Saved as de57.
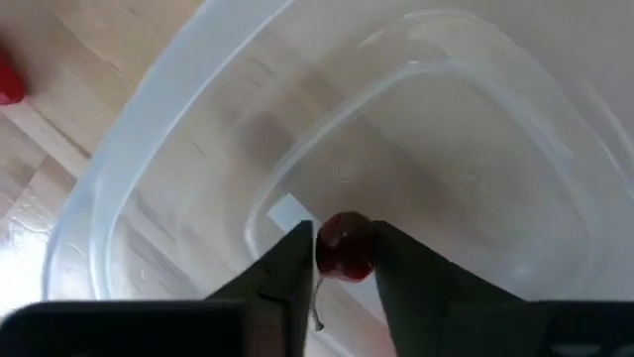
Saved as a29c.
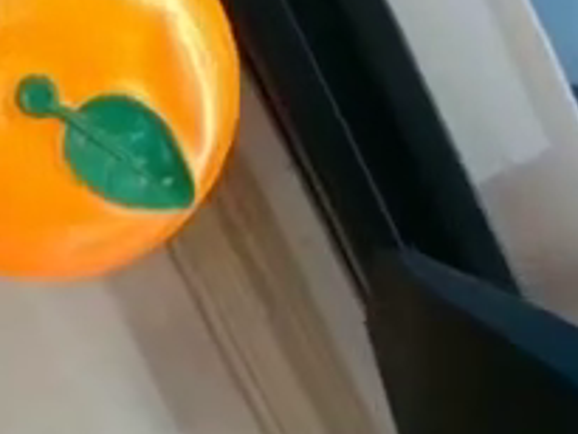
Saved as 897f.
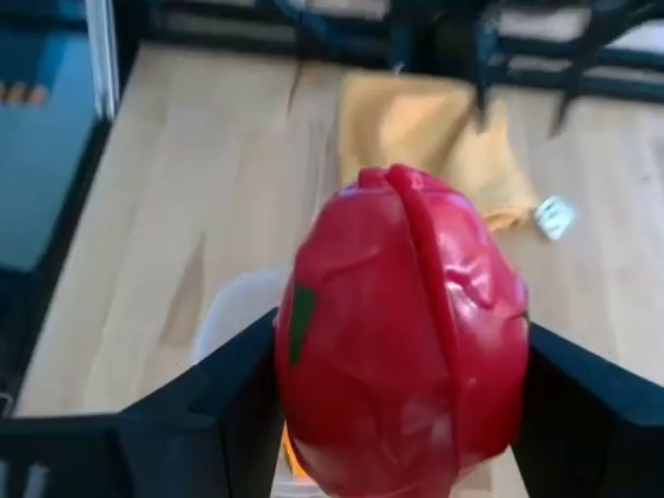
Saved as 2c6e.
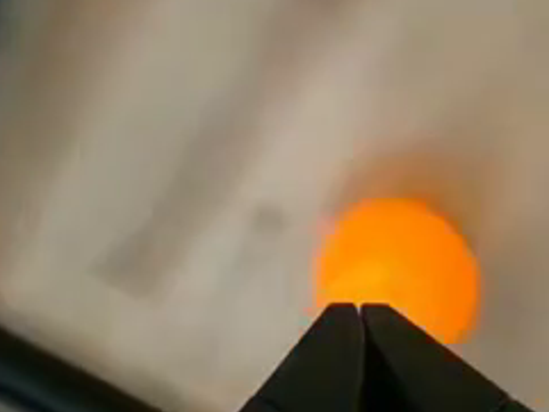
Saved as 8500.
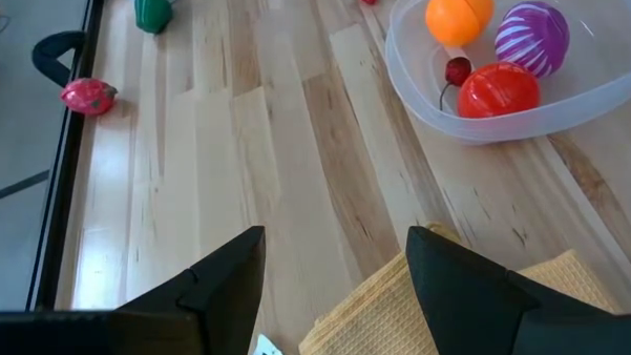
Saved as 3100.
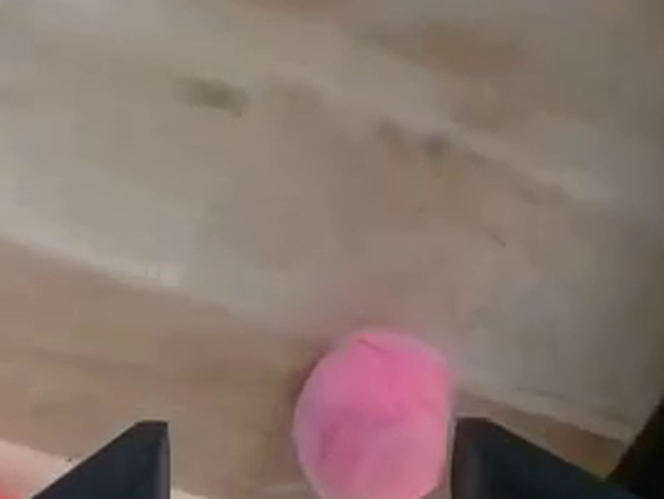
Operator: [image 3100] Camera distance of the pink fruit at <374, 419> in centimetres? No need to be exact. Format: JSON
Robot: {"result_cm": 15}
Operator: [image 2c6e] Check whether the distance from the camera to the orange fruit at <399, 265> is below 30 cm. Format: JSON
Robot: {"result": true}
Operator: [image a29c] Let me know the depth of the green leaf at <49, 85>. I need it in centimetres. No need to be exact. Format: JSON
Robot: {"result_cm": 10}
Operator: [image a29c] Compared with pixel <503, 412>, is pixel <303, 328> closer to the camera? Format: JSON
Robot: {"result": false}
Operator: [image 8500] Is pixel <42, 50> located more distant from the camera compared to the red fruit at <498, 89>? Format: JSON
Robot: {"result": true}
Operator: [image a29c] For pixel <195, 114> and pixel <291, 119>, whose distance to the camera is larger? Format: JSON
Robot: {"result": "pixel <291, 119>"}
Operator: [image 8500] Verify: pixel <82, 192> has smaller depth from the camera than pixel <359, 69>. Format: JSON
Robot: {"result": false}
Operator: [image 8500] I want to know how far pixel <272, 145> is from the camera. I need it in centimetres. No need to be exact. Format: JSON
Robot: {"result_cm": 35}
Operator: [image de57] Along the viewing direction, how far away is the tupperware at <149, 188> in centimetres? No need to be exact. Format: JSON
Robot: {"result_cm": 12}
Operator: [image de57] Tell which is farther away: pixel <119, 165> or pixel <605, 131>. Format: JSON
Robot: {"result": "pixel <119, 165>"}
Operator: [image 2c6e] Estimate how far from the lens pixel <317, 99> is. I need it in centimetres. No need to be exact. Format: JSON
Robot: {"result_cm": 24}
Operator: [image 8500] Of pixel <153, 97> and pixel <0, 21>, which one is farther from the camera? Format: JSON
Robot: {"result": "pixel <0, 21>"}
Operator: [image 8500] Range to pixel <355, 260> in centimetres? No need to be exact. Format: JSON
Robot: {"result_cm": 27}
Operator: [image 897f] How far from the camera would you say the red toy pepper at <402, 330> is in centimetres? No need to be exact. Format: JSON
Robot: {"result_cm": 7}
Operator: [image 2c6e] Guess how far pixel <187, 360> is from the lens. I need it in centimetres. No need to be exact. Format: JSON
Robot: {"result_cm": 31}
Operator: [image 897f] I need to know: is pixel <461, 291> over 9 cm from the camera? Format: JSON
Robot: {"result": false}
